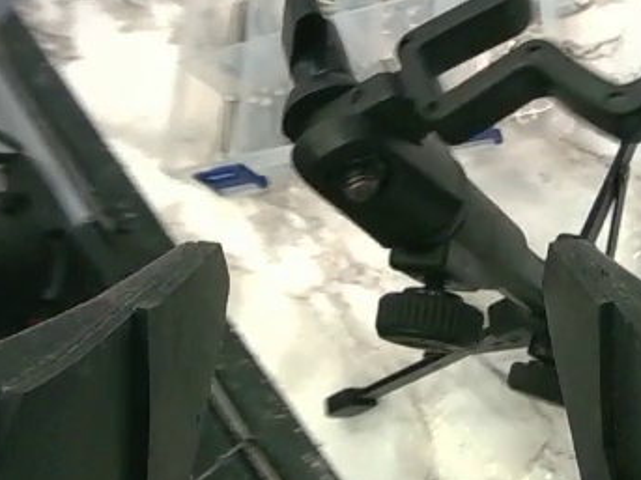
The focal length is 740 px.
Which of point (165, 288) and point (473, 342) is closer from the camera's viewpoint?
point (165, 288)

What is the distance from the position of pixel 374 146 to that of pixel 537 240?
0.644ft

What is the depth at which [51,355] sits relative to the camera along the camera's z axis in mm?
95

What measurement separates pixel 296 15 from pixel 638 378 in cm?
8.1

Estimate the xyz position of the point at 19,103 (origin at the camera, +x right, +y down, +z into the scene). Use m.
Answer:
(-0.207, -0.096, 0.528)

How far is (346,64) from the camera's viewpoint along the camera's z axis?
0.418 ft

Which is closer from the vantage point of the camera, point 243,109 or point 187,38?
point 243,109

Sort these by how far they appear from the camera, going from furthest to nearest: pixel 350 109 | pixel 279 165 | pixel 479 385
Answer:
pixel 279 165 → pixel 479 385 → pixel 350 109

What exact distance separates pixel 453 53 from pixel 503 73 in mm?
13

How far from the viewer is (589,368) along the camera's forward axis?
111 mm

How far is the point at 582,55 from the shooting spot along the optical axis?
0.307 meters

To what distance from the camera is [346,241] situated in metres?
0.345

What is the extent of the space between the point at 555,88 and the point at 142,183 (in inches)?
14.09

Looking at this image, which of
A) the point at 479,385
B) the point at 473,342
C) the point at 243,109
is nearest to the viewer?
the point at 473,342

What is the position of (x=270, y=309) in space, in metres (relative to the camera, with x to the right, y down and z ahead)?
(-0.023, 0.032, 0.358)

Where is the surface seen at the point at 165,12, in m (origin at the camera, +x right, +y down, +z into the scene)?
(-0.099, -0.147, 0.474)

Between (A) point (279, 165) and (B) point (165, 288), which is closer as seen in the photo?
(B) point (165, 288)

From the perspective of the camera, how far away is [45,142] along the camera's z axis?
497 millimetres

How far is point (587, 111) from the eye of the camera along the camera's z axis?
0.099 m

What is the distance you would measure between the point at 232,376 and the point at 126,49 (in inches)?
9.41

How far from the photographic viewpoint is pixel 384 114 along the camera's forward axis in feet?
0.379

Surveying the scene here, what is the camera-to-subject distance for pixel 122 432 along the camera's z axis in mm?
102

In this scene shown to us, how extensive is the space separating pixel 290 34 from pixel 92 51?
1.349ft
